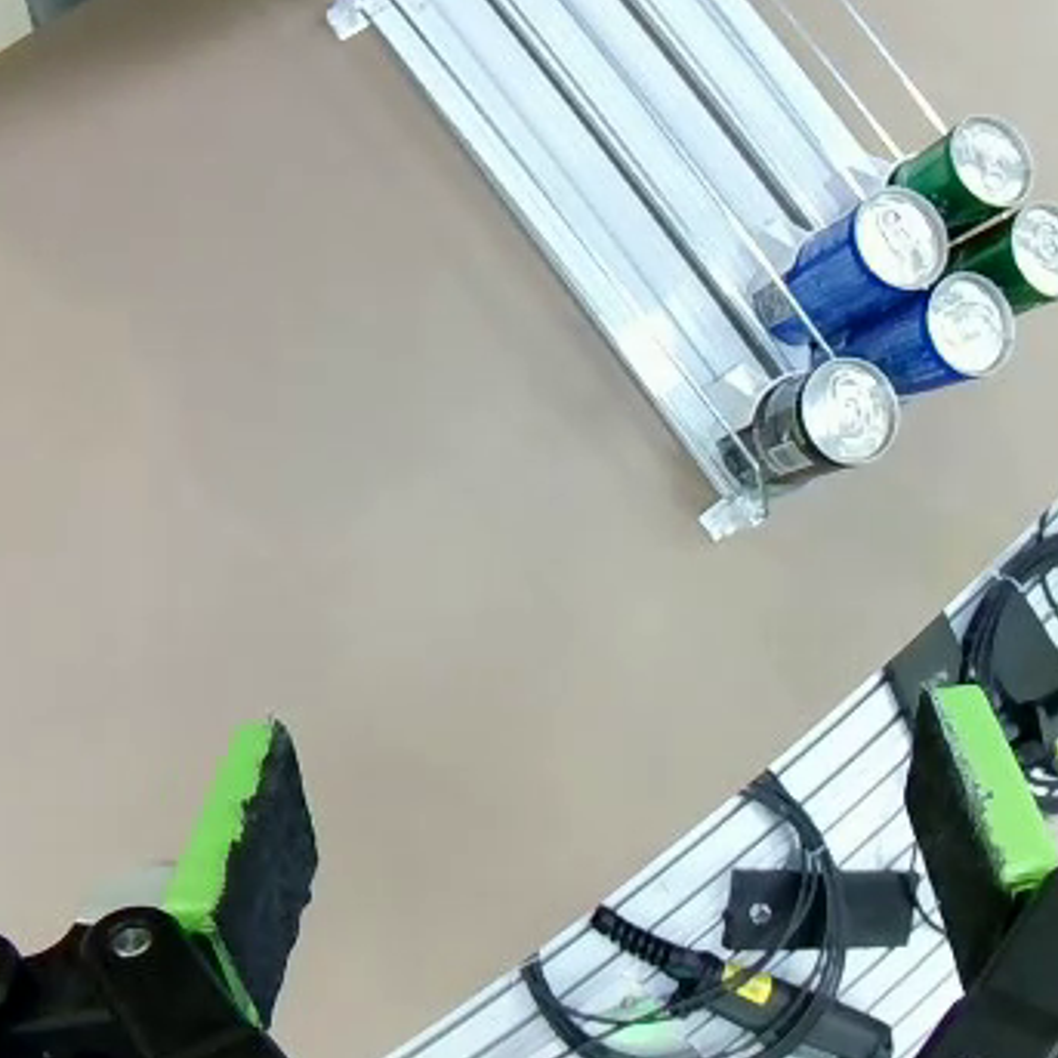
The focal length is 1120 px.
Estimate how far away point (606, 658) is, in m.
0.605
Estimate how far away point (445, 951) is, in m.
0.567
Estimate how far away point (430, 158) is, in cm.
62.3
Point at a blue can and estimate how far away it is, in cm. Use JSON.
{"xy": [877, 254], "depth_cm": 51.3}
